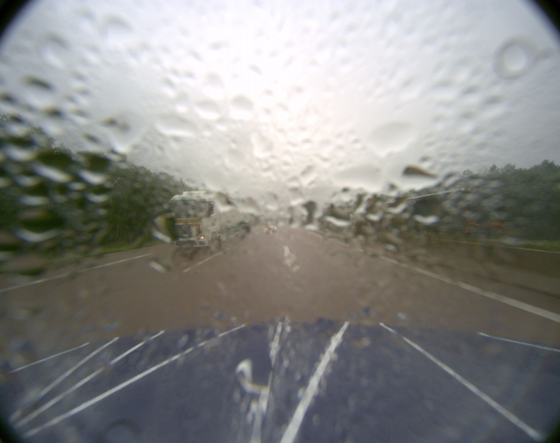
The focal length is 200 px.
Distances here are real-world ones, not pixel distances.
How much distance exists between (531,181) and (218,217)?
19718mm

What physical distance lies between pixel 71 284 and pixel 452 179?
9310cm

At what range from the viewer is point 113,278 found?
642 centimetres

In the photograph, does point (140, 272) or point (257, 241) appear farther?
point (257, 241)

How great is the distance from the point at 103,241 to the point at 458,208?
39.9m

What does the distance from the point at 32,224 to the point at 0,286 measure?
75.3 ft

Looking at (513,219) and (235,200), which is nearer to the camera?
(513,219)

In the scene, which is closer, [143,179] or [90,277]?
[90,277]

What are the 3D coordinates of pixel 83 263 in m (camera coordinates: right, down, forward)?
(-9.39, 1.88, 9.34)

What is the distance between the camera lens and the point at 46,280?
644cm

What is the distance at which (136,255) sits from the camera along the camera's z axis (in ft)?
36.4

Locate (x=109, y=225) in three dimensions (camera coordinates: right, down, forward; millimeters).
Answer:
(-25505, 329, 29301)

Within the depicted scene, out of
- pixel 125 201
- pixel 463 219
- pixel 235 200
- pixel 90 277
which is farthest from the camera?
pixel 125 201

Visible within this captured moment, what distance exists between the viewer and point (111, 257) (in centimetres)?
1079

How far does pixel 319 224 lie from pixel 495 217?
2021 cm

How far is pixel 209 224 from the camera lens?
12.3 metres

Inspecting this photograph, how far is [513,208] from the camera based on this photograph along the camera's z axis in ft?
37.1

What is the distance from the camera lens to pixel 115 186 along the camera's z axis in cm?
3410

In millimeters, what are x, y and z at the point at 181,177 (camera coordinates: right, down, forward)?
(-27323, -12518, 53819)

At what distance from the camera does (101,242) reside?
2687 cm

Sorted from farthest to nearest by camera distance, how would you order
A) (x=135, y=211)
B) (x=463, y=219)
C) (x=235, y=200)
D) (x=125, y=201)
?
(x=135, y=211)
(x=125, y=201)
(x=235, y=200)
(x=463, y=219)

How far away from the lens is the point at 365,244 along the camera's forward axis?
11.5 meters

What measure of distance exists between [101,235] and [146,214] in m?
11.0
